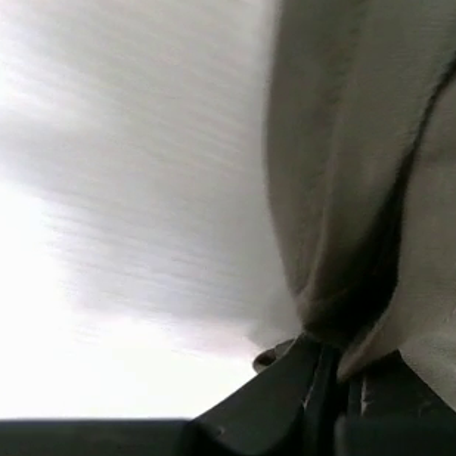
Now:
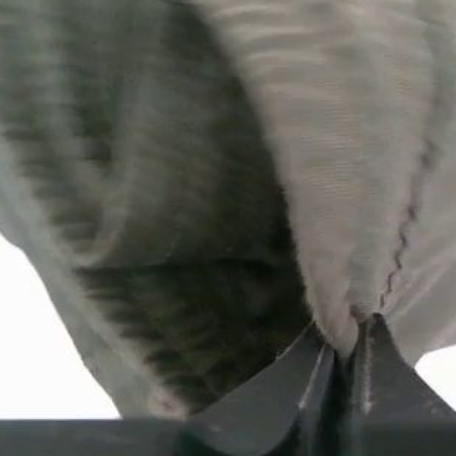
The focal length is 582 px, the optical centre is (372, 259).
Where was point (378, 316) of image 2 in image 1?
moved
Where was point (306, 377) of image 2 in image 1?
on the gripper
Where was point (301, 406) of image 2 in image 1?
on the gripper
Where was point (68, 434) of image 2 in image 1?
on the gripper
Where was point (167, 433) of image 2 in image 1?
on the gripper
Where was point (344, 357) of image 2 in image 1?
on the gripper
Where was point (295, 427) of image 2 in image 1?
on the gripper
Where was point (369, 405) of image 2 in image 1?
on the gripper
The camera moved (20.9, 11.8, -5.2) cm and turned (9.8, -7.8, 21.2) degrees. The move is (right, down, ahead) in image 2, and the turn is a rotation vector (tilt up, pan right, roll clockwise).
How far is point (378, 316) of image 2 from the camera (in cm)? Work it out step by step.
In image 1: it moved, so can't triangulate
Depth ≈ 13.4 cm
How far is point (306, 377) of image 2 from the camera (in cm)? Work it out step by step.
In image 1: it moves with the camera, so can't triangulate
Depth ≈ 9.7 cm
